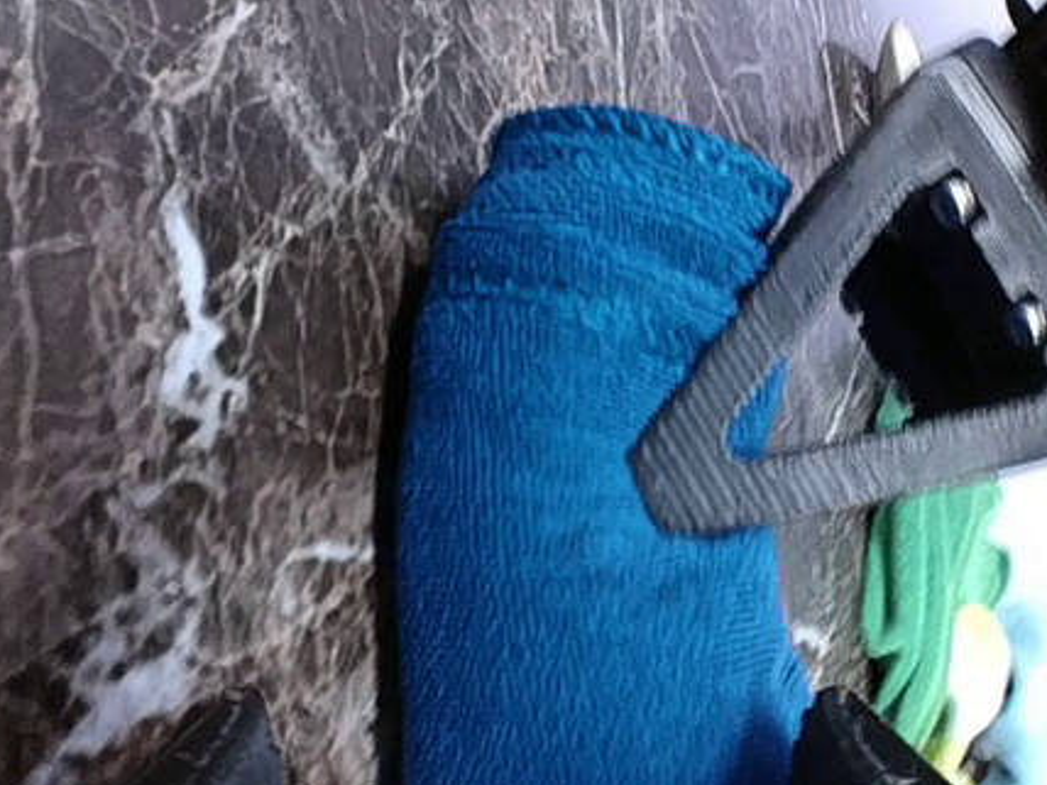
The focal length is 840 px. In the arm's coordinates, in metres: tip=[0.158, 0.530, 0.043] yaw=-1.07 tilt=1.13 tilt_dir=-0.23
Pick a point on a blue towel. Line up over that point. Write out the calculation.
Blue towel: pixel (610, 695)
Going straight down, the gripper lands at: (512, 733)
Offset right in the image ~ 0.007 m
Offset up in the image ~ 0.005 m
Image right, in the arm's axes = (cos(yaw), sin(yaw)) = (cos(-1.07), sin(-1.07)) = (0.480, -0.877)
Image up, in the arm's axes = (-sin(yaw), cos(yaw)) = (0.877, 0.480)
Move = offset right * image right + offset up * image up = 0.007 * (0.480, -0.877) + 0.005 * (0.877, 0.480) = (0.008, -0.004) m
Goal = tip + move = (0.158, 0.530) + (0.008, -0.004) = (0.166, 0.526) m
Length of the move = sqrt(0.008**2 + (-0.004)**2) = 0.009 m
Lined up to begin with (within 0.02 m)? 0.009 < 0.02, so yes
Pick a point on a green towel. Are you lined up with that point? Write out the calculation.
Green towel: pixel (935, 561)
Going straight down, the gripper lands at: (512, 733)
Offset right in the image ~ 0.274 m
Offset up in the image ~ 0.014 m
Image right, in the arm's axes = (cos(yaw), sin(yaw)) = (cos(-1.07), sin(-1.07)) = (0.480, -0.877)
Image up, in the arm's axes = (-sin(yaw), cos(yaw)) = (0.877, 0.480)
Move = offset right * image right + offset up * image up = 0.274 * (0.480, -0.877) + 0.014 * (0.877, 0.480) = (0.144, -0.234) m
Goal = tip + move = (0.158, 0.530) + (0.144, -0.234) = (0.302, 0.296) m
Length of the move = sqrt(0.144**2 + (-0.234)**2) = 0.275 m
Lined up (within 0.02 m)? 0.275 >= 0.02, so no
